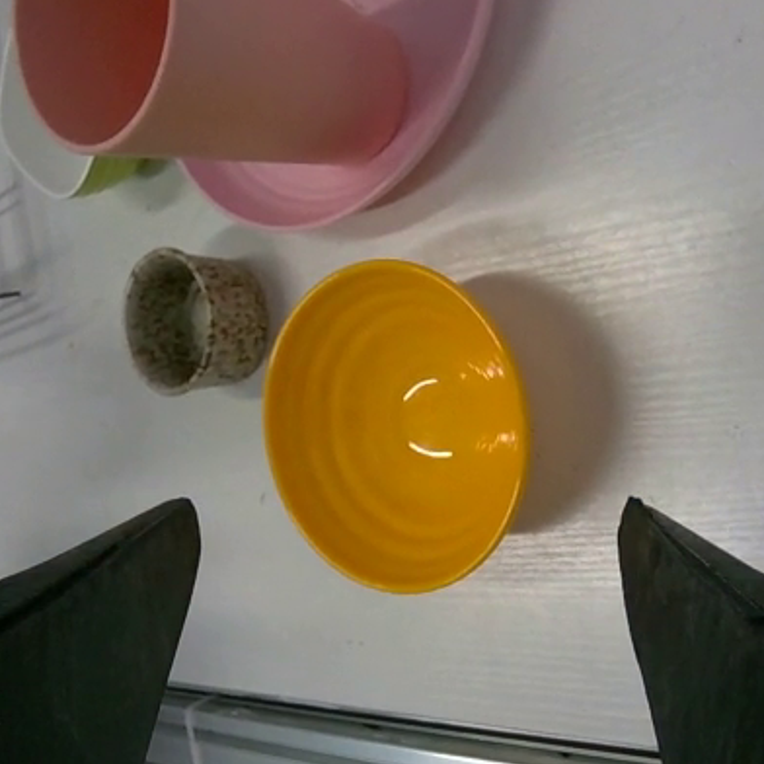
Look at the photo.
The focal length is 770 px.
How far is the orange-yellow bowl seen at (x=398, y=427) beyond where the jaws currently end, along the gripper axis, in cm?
13

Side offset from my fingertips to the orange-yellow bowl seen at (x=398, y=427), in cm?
left by 1

